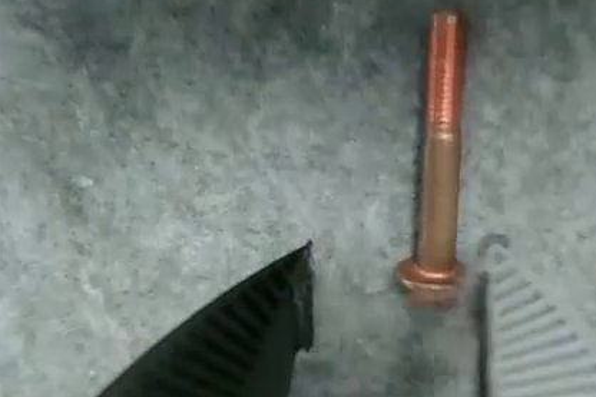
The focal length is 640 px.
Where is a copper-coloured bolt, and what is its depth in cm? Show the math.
Location: (430, 275)
Opposite edges: (430, 304), (432, 20)
Span in the image = sqrt((432 - 430)**2 + (304 - 20)**2) = 284 px
Real span ~ 7.6 cm
Distance from the camera = focal length * real span / span in the image = 640 * 7.6 / 284 = 17.1 cm
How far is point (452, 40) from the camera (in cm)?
15.7
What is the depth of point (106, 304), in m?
0.21
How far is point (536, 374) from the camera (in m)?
0.09
